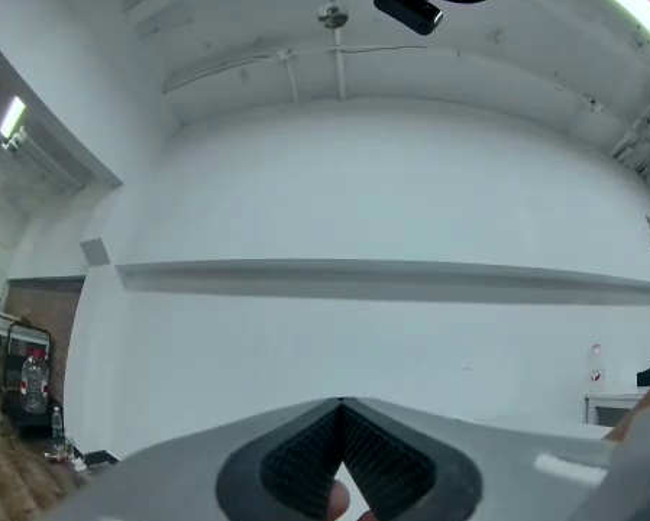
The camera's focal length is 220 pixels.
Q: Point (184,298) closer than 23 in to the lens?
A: no
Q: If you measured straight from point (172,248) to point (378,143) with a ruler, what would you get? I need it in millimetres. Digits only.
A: 1396
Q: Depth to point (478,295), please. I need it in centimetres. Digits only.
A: 94.2
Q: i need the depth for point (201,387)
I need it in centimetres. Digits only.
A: 92.8
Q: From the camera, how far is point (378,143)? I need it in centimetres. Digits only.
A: 129.9
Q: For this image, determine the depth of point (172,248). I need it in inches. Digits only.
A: 45.8
